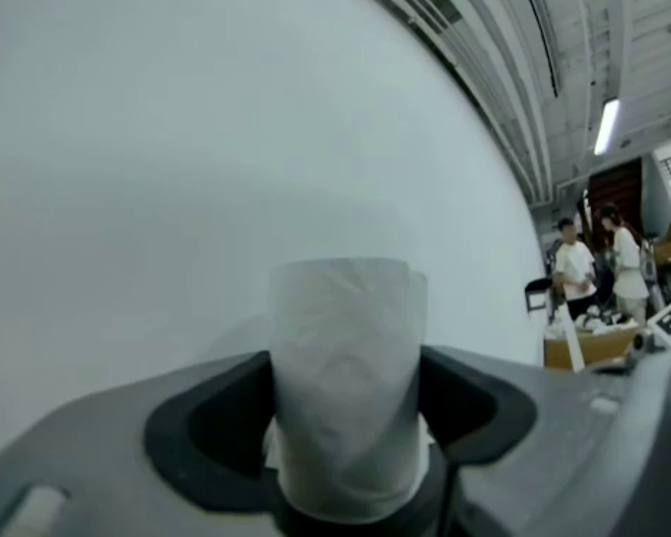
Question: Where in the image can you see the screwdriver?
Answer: not in this picture

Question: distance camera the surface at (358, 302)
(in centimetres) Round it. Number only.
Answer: 8

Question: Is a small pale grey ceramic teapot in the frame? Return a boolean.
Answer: false

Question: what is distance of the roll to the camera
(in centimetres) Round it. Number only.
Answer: 9

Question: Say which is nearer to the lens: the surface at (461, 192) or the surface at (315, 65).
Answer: surface at (315, 65)

